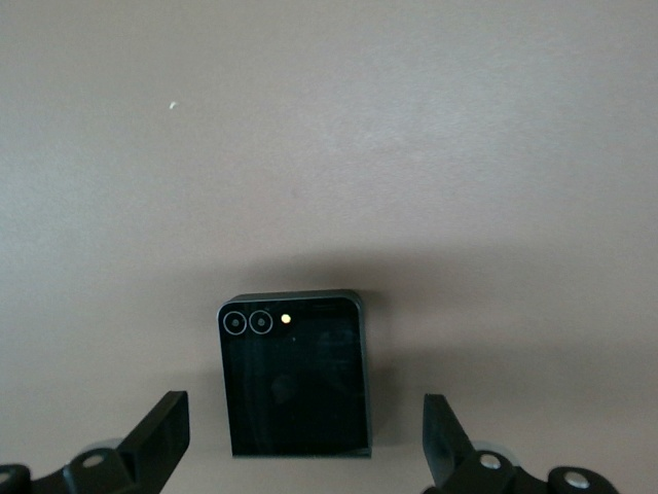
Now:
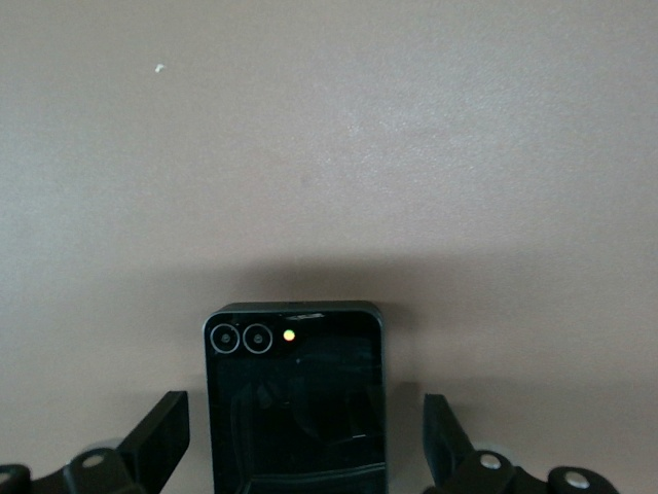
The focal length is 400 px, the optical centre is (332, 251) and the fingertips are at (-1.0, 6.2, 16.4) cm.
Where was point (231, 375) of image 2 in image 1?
[241, 352]
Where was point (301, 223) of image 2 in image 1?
[293, 228]
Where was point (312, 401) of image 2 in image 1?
[305, 372]
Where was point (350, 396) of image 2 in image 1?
[336, 366]
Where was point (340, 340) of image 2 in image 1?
[327, 321]
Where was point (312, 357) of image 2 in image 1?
[304, 335]
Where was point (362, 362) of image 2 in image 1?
[344, 338]
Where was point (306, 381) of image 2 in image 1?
[300, 355]
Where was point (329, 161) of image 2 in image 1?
[313, 176]
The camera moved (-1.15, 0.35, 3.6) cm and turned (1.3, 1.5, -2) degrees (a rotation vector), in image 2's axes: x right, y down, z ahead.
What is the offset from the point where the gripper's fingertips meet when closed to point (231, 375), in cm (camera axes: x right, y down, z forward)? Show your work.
Match in image 1: (241, 352)
Lens distortion: small
Without the rotation = (241, 352) rotated by (-1.3, -1.5, 2) degrees = (226, 359)
Parallax in y = 359 - 375 = -16 px
Pixels from centre = 359 - 251 = 108 px
Depth = (focal length * move down - pixels from centre * move ahead) / parallax = (400 * 0.35 - 108 * 3.6) / (-16) = (140 - 388.8) / (-16) = -248.8 / (-16) = 15.6 cm
Right of the camera = (x - centre x) * depth / focal length = (231 - 332) * 15.6 / 400 = -3.9 cm
Down from the camera = (y - centre y) * depth / focal length = (375 - 251) * 15.6 / 400 = 4.8 cm
Offset = (right, down, depth) - fingertips = (-3.9, 4.8, 15.6) - (-1.0, 6.2, 16.4) = (-2.9, -1.4, -0.8) cm
Is that point where the fingertips would close? maybe
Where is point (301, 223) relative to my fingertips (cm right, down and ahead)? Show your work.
Match in image 1: (293, 228)
Lens distortion: small
Without the rotation = (293, 228) rotated by (-1.3, -1.5, 2) degrees = (283, 236)
Parallax in x = 283 - 301 = -18 px
Pixels from centre = 283 - 332 = -49 px
Depth = (focal length * move right - pixels from centre * move ahead) / parallax = (400 * (-1.15) - (-49) * 3.6) / (-18) = (-460 - (-176.4)) / (-18) = -283.6 / (-18) = 15.8 cm
Right of the camera = (x - centre x) * depth / focal length = (301 - 332) * 15.8 / 400 = -1.2 cm
Down from the camera = (y - centre y) * depth / focal length = (223 - 251) * 15.8 / 400 = -1.1 cm
Offset = (right, down, depth) - fingertips = (-1.2, -1.1, 15.8) - (-1.0, 6.2, 16.4) = (-0.2, -7.3, -0.6) cm
Is that point where the fingertips would close? no
